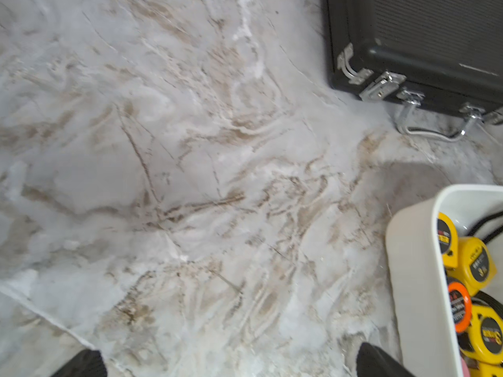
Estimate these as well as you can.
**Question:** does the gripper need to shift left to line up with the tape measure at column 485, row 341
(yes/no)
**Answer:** No

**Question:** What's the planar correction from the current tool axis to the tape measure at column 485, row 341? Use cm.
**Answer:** right: 26.9; down: 15.2

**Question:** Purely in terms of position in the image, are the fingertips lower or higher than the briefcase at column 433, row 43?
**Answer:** Lower

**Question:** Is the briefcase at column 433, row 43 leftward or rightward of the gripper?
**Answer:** right

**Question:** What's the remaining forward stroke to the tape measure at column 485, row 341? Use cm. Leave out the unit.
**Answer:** 12.8

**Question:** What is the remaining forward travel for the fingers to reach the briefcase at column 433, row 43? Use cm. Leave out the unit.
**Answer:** 26.6

